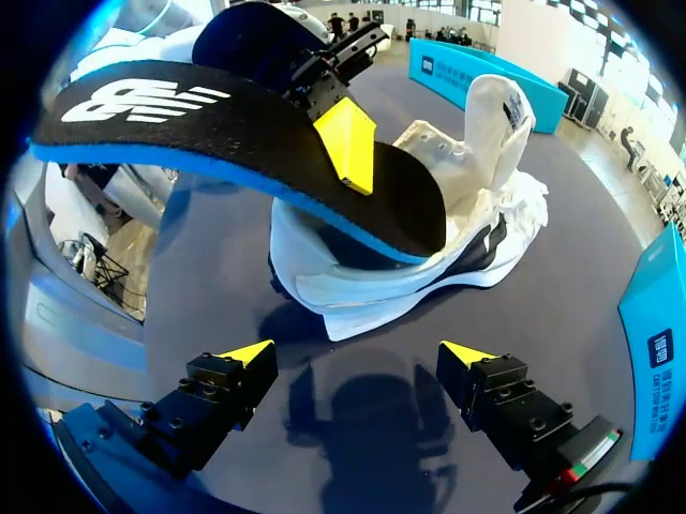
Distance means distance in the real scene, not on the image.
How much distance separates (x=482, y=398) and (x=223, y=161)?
108 millimetres

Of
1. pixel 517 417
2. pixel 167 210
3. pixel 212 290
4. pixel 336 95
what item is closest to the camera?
pixel 517 417

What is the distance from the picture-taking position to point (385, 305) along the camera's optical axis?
165 mm

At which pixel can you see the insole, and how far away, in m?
[215,119], 0.046 m

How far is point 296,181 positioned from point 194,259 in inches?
9.95

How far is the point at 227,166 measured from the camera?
0.153ft

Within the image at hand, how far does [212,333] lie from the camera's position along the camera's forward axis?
7.38 inches

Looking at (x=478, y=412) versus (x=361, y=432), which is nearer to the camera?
(x=478, y=412)

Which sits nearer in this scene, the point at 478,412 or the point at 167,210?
the point at 478,412

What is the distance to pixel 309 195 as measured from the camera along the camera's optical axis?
0.214ft

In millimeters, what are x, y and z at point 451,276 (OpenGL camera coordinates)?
(75, -11, -169)

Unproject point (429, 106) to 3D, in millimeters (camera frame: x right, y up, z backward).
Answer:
(154, 339, -383)

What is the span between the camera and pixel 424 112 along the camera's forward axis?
0.37 metres

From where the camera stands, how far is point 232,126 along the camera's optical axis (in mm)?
50

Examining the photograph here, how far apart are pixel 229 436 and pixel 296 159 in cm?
23.1

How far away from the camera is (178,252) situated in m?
0.24

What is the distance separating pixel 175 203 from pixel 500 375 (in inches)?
18.09

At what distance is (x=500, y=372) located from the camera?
6.3 centimetres
